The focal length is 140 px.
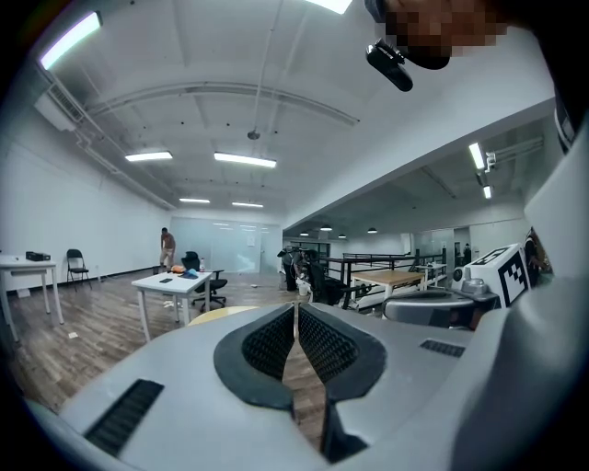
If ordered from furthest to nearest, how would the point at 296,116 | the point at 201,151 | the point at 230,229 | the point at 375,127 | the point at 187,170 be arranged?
the point at 230,229 > the point at 187,170 > the point at 201,151 > the point at 296,116 > the point at 375,127

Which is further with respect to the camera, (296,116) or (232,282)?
(232,282)

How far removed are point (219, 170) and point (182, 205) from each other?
3.055m

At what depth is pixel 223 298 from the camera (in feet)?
8.643

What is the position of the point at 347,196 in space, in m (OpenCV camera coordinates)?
(0.967, -0.734, 2.449)

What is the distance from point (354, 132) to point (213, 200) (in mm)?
6274

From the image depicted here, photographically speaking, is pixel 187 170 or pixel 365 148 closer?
pixel 365 148

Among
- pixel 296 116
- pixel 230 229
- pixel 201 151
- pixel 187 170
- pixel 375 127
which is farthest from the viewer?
pixel 230 229

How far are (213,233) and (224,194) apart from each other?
1.893 meters

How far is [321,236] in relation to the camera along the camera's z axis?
6.803 meters

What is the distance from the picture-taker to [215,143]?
9.513ft

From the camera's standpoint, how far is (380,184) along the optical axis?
6.091 feet

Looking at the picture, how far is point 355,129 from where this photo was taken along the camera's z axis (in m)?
2.066

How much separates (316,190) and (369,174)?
1.800m

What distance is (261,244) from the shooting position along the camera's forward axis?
643.2cm

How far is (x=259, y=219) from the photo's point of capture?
6530 mm

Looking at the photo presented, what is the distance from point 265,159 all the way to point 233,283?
145.71 inches

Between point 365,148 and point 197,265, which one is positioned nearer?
point 365,148

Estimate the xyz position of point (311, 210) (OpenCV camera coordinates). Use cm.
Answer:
(44.4, -70.7, 378.4)

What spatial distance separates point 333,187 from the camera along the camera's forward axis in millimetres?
2793

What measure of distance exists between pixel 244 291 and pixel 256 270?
109.88 inches

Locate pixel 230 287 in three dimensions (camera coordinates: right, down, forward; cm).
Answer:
(-186.9, 149.6, 365.9)

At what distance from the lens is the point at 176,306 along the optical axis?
152.9 centimetres
